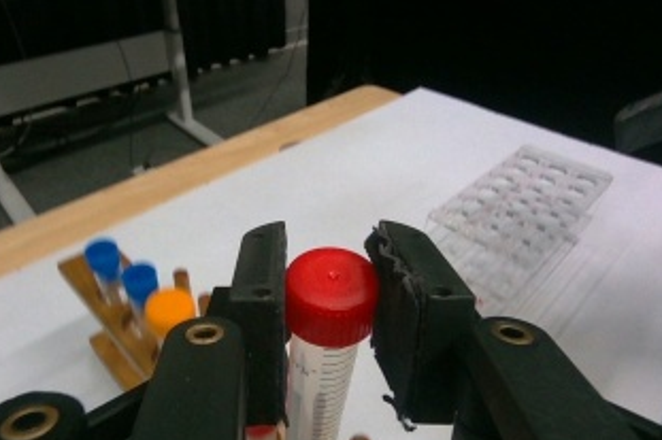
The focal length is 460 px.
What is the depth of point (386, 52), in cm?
137.6
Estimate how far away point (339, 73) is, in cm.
156.1
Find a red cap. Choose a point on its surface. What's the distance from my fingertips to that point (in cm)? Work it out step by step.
Where the fingertips would meet: pixel (326, 277), depth ≈ 11.4 cm
Red cap: pixel (333, 281), depth ≈ 9.2 cm
Ahead = object depth − fingertip depth = 9.2 − 11.4 = -2.2 cm
Right of the fingertips ≈ 0.0 cm
Down from the fingertips ≈ -0.1 cm
Distance = √(ahead² + right² + down²) = √((-2.2)² + 0.0² + (-0.1)²) = 2.2 cm
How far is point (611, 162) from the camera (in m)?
0.537
